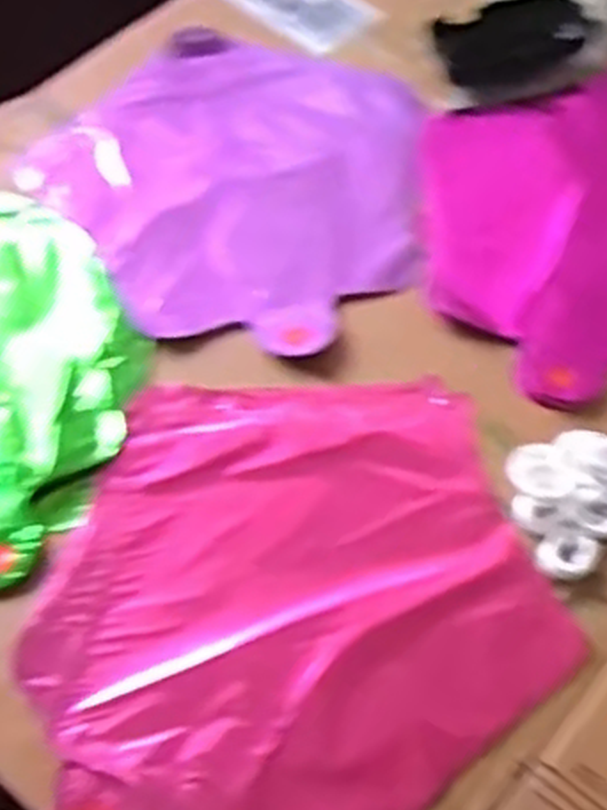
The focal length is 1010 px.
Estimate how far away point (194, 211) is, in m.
0.599
